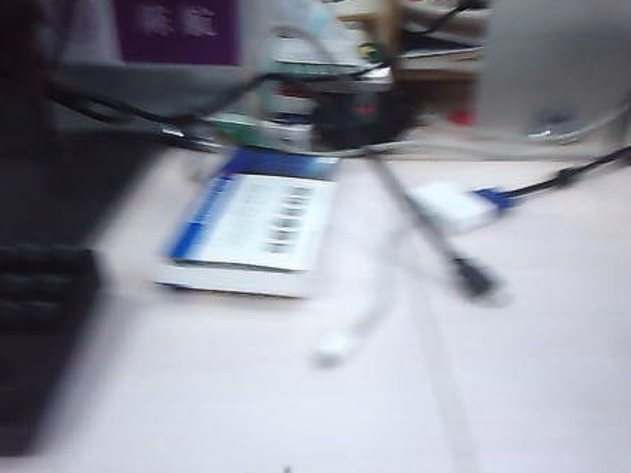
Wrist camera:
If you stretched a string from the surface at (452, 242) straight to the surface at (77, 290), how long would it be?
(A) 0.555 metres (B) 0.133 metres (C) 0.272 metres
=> C
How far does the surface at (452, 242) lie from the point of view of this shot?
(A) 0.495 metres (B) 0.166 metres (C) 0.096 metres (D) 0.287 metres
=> A
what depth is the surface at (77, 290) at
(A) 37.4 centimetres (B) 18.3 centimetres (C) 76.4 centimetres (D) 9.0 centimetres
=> A
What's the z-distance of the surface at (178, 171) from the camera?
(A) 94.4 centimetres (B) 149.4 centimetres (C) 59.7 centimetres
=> C
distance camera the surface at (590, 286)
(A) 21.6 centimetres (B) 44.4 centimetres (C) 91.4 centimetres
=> B
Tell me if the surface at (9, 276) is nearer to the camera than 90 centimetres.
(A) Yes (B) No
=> A
